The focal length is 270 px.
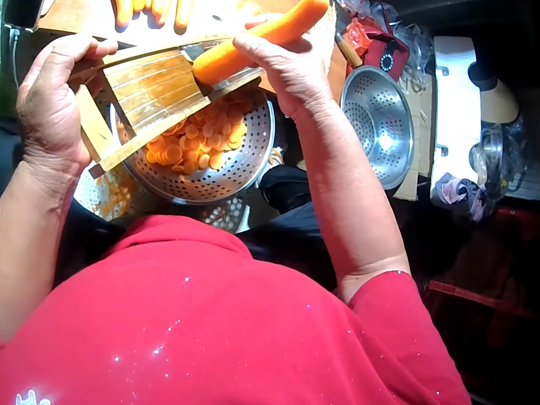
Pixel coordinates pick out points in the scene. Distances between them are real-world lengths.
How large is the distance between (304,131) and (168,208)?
1.725ft

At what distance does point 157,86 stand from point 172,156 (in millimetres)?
287

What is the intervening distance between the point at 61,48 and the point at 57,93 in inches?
1.42

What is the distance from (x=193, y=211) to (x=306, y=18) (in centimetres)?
62.6

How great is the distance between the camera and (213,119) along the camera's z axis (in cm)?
52.8

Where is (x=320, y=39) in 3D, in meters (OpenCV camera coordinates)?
(0.128, -0.368, 0.533)

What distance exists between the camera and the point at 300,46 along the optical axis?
246mm

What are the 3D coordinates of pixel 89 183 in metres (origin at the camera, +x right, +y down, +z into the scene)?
(-0.425, -0.046, 0.542)

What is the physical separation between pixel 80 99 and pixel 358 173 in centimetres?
27.5

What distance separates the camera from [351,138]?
10.64 inches

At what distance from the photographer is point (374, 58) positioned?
28.48 inches

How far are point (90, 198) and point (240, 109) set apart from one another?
0.423m

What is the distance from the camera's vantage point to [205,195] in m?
0.525

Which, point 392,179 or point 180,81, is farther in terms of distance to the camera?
point 392,179

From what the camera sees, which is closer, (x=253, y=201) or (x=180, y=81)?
(x=180, y=81)

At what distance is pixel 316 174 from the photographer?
0.988 ft

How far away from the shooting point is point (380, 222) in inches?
10.97

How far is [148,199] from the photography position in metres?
0.662

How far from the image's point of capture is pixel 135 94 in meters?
0.221

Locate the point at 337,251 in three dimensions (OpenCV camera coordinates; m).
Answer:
(0.080, 0.057, 0.312)
